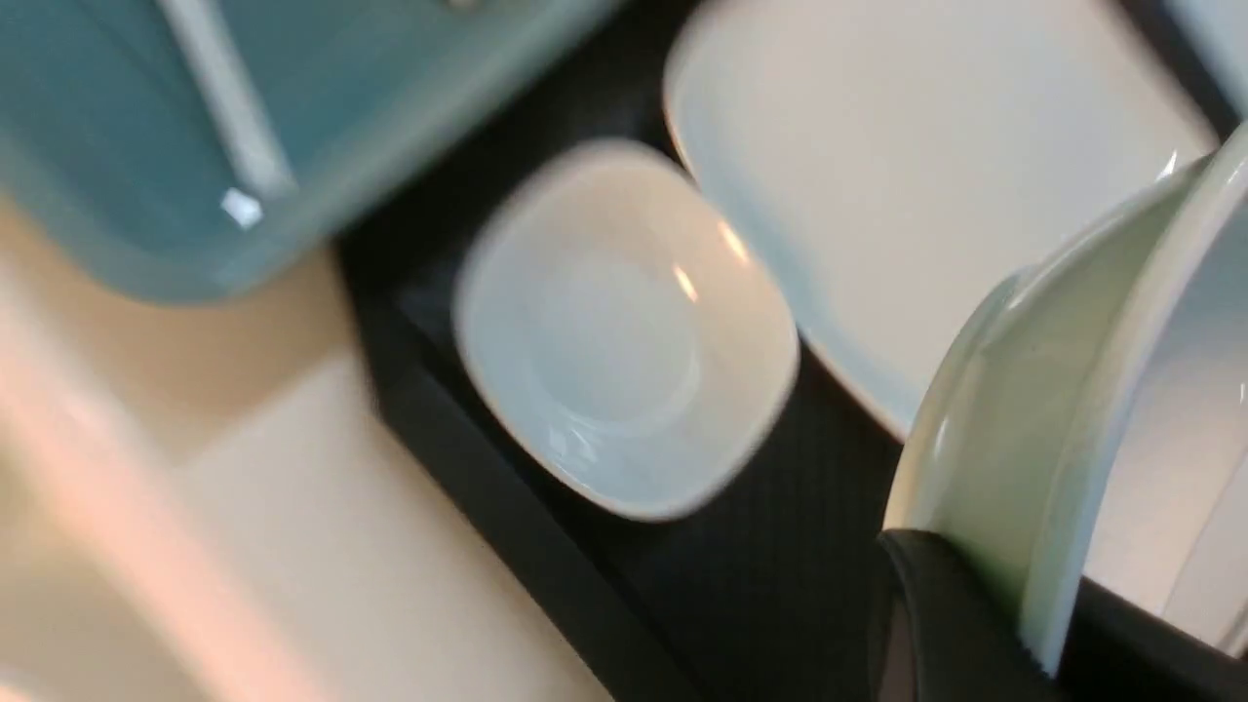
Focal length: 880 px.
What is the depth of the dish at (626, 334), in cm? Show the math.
Real size ≈ 14.2 cm
Opposite edges: (505, 204), (741, 464)
Size in pixels = √((741 - 505)² + (464 - 204)²) = 351 px
Depth = focal length × real size / size in pixels = 880 × 14.2 / 351 = 35.6 cm
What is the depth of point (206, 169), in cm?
32.6
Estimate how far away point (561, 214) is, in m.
0.341
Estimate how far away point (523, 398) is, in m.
0.335
